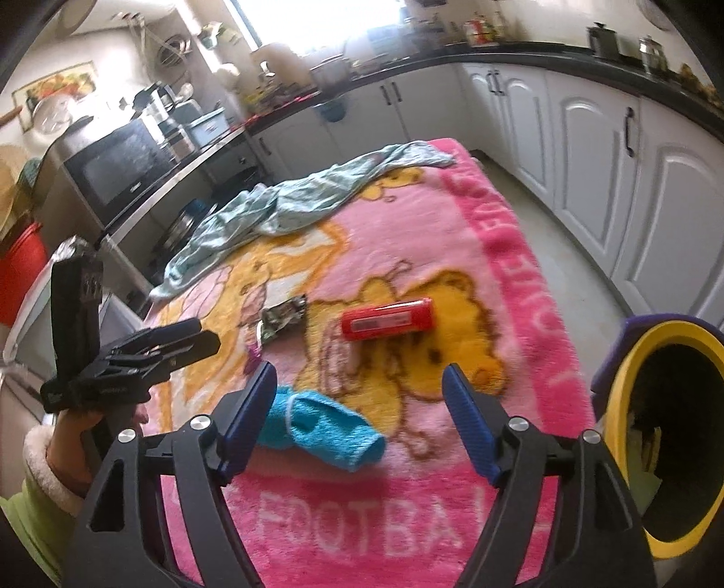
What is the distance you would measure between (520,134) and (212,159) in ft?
5.54

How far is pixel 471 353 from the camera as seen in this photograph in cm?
22.5

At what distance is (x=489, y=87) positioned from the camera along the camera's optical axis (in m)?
0.88

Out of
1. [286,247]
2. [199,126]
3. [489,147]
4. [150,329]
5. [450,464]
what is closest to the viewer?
[450,464]

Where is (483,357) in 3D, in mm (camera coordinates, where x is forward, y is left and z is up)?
(217, -106, -51)

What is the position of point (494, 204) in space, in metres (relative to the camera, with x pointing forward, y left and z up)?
(0.339, -0.189, 0.129)

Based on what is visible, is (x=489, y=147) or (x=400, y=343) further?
(x=489, y=147)

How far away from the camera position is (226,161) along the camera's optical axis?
4.668 ft

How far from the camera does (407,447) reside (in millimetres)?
192

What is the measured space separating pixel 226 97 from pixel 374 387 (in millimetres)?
1990

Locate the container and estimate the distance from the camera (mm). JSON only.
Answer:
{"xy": [387, 322], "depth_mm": 253}

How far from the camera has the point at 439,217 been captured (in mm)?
362

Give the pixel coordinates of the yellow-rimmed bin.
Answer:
(633, 384)

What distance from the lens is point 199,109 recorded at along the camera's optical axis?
3.724 feet

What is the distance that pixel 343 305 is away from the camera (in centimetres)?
32.3

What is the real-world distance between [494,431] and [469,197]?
37.3 cm

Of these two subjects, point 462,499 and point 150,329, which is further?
point 150,329

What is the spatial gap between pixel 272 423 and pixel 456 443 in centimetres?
15.3

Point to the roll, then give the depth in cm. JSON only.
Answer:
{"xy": [323, 429], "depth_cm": 18.7}

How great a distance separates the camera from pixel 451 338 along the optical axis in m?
0.24
